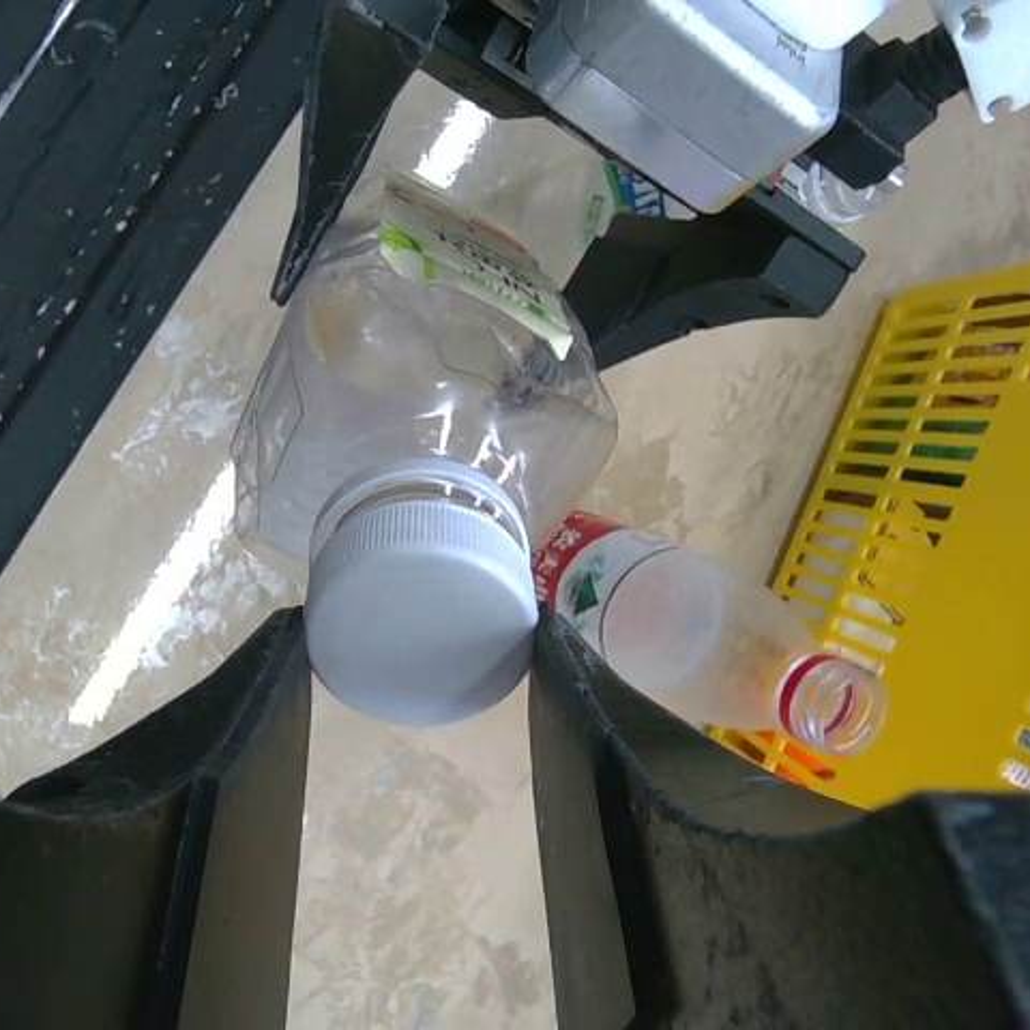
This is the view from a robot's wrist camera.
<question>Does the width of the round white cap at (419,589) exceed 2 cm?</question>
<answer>yes</answer>
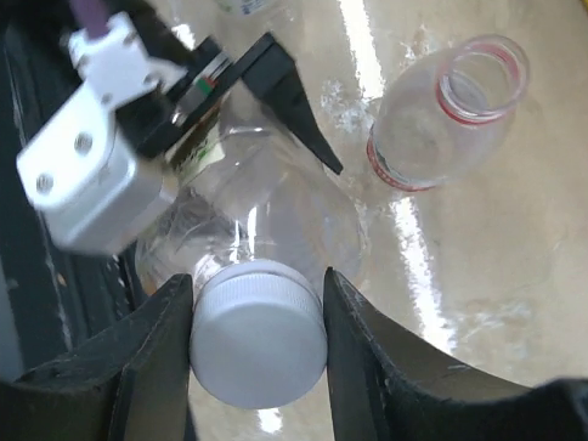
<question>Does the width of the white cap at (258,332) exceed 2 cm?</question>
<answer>yes</answer>
